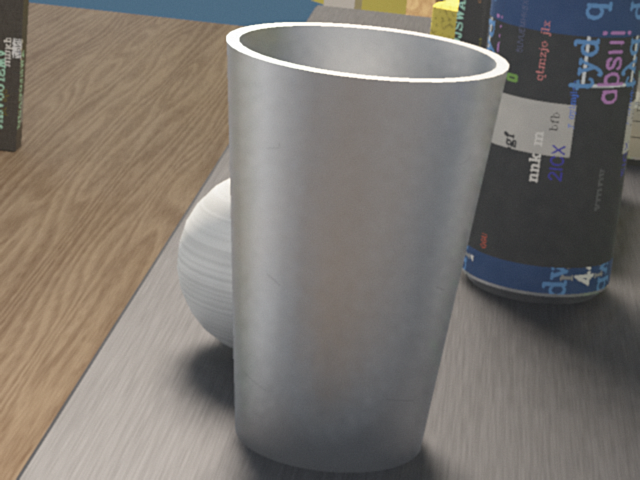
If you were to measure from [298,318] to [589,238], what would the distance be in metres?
0.19

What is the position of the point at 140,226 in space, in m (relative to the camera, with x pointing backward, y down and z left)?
(-3.406, -0.024, 0.315)

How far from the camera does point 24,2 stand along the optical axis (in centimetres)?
373.9

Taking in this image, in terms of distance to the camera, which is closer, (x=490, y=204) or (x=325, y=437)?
(x=325, y=437)

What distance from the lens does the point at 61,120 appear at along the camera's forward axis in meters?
4.12

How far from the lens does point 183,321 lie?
2.018 ft

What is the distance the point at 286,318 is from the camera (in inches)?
19.59

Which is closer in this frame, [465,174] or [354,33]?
[465,174]

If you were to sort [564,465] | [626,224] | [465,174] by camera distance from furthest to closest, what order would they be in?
1. [626,224]
2. [564,465]
3. [465,174]

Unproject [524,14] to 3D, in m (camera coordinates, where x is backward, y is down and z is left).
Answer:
(-0.643, -0.075, -0.068)

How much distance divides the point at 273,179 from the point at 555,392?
142 mm

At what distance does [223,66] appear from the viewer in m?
4.84

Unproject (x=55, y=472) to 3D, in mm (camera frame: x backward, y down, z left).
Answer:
(-493, 59, 67)

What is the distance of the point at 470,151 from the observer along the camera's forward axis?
49.0 centimetres

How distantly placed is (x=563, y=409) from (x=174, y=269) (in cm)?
16.0

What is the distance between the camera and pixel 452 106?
47.9 cm

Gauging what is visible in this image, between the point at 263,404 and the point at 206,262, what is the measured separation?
0.07m

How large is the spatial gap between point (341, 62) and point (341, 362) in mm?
90

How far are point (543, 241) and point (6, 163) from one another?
3.15m

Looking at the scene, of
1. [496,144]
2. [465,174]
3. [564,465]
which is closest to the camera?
[465,174]

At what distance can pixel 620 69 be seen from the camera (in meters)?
0.65

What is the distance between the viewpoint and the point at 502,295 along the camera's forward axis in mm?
671
